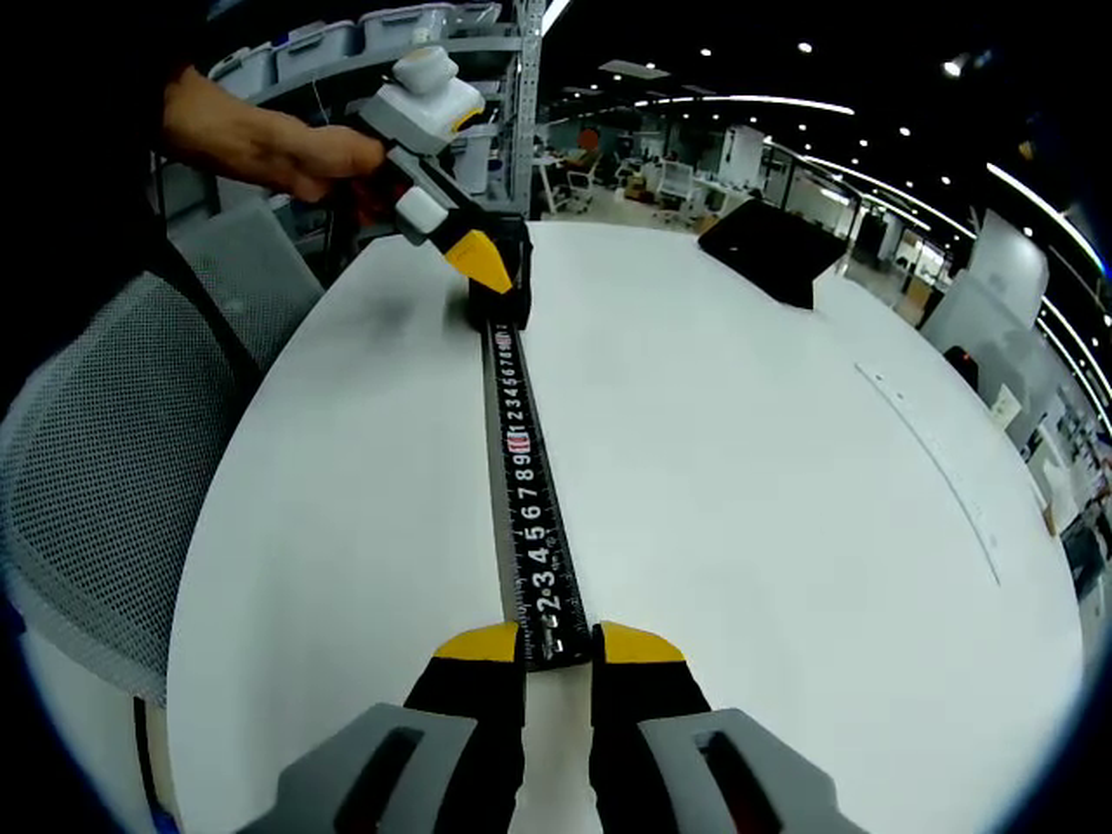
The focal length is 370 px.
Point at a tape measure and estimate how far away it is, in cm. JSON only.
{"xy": [534, 555], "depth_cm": 13.5}
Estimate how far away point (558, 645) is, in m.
0.11
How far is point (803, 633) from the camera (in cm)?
12.8
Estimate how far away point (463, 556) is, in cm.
14.7
